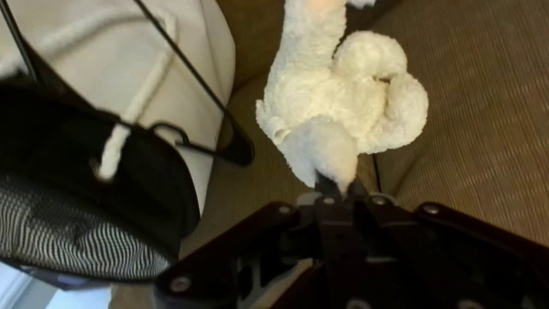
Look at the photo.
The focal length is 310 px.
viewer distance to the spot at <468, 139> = 37.5 centimeters
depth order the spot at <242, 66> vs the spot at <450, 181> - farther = the spot at <242, 66>
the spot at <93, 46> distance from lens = 38.7 centimeters
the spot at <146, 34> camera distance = 43.9 centimeters
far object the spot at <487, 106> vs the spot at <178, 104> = the spot at <178, 104>
